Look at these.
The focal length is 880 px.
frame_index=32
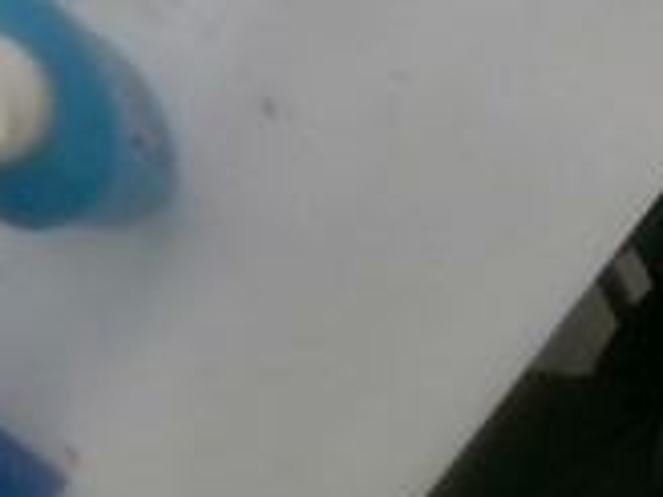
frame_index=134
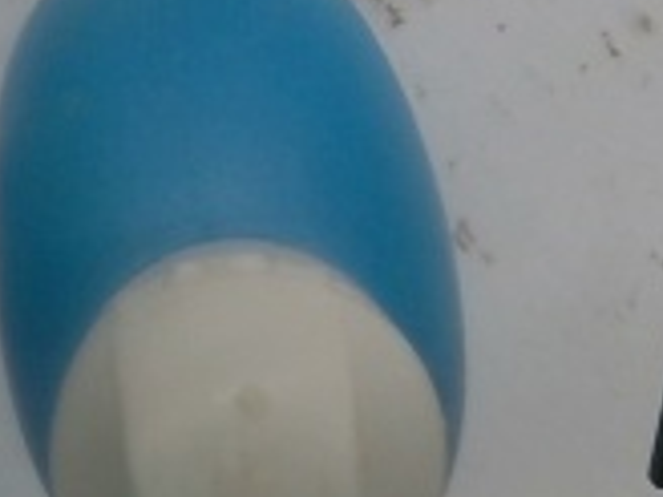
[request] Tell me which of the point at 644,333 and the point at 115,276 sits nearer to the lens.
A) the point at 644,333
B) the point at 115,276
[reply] B)
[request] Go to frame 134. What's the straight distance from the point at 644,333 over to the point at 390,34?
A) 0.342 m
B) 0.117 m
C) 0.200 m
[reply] B)
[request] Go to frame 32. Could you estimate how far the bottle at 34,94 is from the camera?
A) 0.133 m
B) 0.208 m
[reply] B)
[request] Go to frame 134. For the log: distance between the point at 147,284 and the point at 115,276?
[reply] 0.007 m
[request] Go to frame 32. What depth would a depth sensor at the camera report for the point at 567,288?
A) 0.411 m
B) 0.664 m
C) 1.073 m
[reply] A)
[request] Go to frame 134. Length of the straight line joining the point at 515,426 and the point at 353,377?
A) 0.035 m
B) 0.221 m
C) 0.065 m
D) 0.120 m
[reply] B)
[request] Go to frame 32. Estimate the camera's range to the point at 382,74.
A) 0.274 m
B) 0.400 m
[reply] B)
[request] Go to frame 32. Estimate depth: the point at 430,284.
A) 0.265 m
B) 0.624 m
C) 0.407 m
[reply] C)
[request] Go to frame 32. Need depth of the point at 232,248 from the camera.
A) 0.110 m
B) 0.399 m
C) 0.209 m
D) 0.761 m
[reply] B)
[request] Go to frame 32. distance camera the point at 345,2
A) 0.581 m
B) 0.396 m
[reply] B)
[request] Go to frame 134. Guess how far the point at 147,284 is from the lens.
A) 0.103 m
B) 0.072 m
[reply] B)
